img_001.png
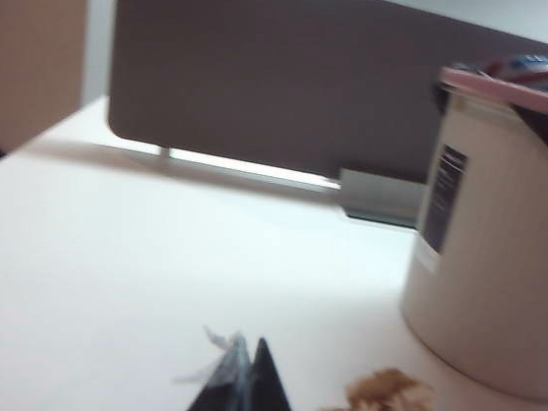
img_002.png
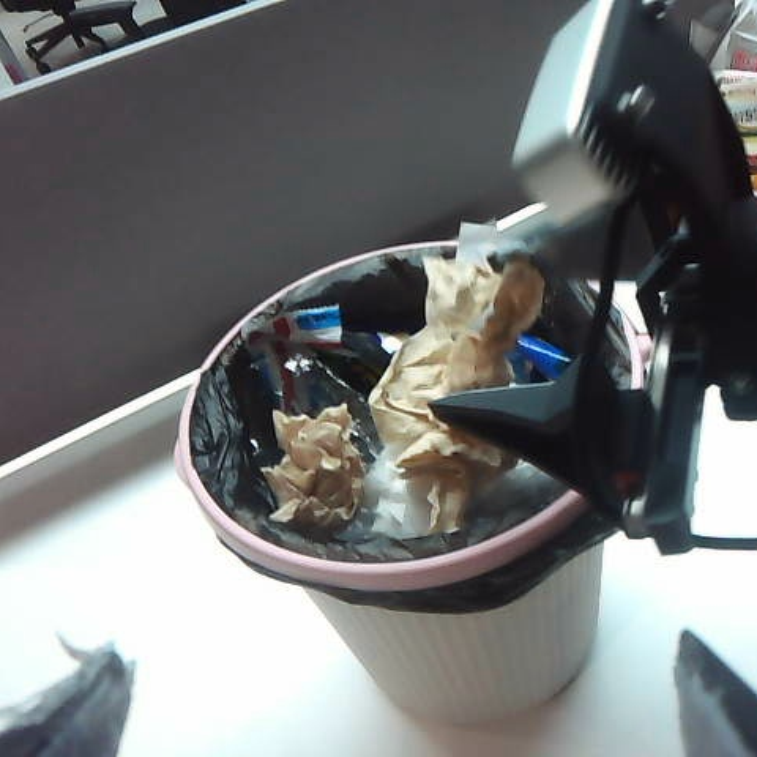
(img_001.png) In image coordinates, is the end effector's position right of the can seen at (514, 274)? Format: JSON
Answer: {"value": false}
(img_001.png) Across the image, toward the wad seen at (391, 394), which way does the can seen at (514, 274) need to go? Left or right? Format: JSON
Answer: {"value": "left"}
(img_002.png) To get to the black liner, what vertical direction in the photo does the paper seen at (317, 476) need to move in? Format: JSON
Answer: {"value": "up"}
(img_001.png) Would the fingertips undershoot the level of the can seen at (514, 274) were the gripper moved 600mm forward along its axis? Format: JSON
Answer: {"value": false}
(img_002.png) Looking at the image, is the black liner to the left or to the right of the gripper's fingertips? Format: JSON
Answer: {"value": "left"}
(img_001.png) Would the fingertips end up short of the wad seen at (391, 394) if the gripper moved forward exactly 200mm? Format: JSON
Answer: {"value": false}
